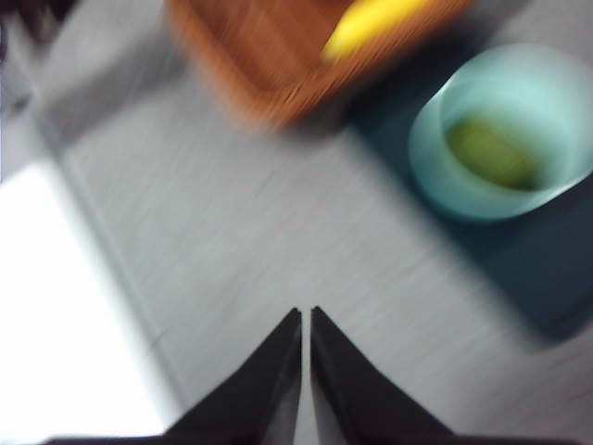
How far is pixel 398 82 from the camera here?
1.344ft

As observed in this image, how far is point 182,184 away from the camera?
0.402m

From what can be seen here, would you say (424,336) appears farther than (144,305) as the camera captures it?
No

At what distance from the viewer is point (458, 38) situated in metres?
0.420

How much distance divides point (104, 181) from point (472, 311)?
35.8 centimetres

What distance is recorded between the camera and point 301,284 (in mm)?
353

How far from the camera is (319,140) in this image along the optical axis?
15.81 inches

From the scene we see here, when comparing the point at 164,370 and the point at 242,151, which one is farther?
the point at 242,151

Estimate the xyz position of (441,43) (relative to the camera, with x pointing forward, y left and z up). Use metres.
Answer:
(0.419, -0.137, 0.178)

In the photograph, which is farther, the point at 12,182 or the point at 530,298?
the point at 12,182

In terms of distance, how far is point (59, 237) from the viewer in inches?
15.57

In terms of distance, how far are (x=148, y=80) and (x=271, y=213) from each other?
8.39 inches

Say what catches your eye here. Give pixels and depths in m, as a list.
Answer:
- avocado (492, 152): 0.319 m

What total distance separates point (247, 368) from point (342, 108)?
1.164ft

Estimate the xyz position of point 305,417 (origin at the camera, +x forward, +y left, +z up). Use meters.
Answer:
(0.314, -0.001, -0.147)

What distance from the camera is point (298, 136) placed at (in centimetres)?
40.6

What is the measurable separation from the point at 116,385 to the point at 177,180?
0.187m

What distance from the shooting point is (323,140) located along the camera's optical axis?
401 mm
